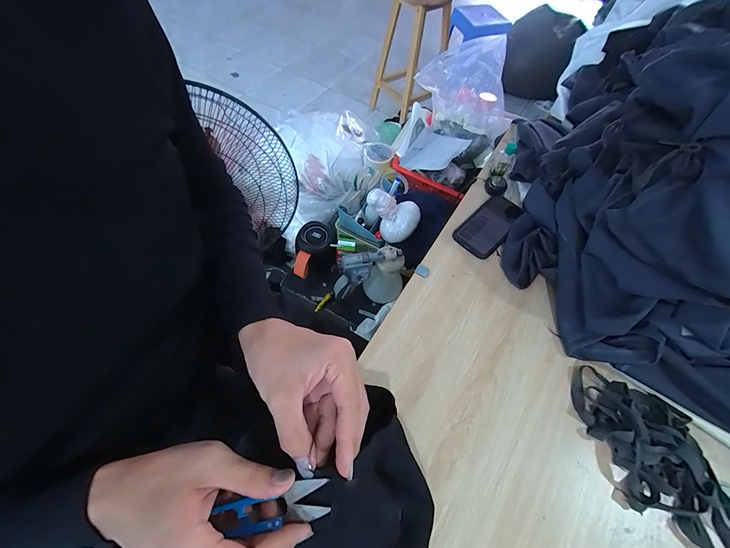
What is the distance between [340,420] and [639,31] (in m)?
1.189

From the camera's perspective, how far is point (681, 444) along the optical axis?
1.329ft

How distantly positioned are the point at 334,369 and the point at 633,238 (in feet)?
1.466

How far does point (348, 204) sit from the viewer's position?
0.919 metres

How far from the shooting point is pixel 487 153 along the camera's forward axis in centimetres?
100.1

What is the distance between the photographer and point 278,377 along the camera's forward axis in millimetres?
269

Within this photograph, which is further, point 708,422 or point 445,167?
point 445,167

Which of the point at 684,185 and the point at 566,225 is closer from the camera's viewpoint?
the point at 684,185

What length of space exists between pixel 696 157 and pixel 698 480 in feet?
1.303

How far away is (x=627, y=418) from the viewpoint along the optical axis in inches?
16.67

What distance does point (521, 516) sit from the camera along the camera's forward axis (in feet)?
1.246

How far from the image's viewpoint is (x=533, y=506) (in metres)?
0.385

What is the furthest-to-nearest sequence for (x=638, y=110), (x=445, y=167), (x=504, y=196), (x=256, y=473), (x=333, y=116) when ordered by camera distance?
(x=333, y=116)
(x=445, y=167)
(x=504, y=196)
(x=638, y=110)
(x=256, y=473)

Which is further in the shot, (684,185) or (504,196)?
(504,196)

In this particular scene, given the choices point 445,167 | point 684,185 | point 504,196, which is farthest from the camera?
point 445,167

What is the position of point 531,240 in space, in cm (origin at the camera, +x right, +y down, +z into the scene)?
(28.7, -5.9, 53.8)

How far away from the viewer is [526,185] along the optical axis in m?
0.649

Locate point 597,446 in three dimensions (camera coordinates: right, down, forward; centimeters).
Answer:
(31.5, 23.4, 42.3)

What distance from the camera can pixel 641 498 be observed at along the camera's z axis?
1.293 feet

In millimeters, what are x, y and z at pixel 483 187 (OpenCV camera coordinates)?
(248, -181, 654)

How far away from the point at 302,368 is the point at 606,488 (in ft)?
1.426

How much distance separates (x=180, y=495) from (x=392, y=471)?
0.197m

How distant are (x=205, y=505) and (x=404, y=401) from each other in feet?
0.905
